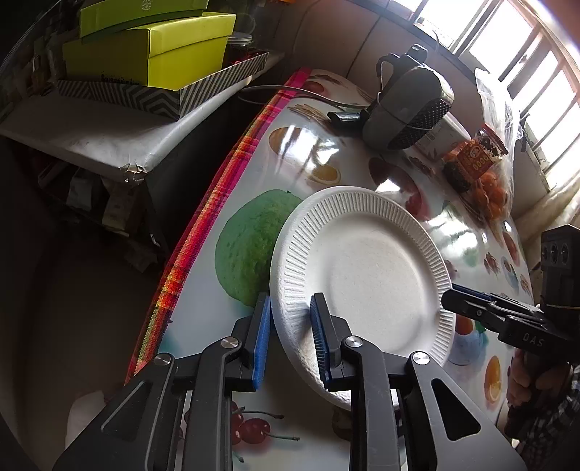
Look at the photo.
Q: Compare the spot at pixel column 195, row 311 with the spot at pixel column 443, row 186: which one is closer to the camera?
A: The spot at pixel column 195, row 311.
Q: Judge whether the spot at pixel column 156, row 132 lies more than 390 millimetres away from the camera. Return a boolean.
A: False
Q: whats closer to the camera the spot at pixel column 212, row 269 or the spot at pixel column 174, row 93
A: The spot at pixel column 212, row 269.
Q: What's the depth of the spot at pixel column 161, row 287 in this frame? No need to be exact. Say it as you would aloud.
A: One hundred seventeen millimetres.
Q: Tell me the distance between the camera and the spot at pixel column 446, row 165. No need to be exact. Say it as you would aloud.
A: Three hundred eleven millimetres.
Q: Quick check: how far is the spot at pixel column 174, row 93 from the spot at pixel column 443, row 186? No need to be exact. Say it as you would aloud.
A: Three hundred eighty-five millimetres.
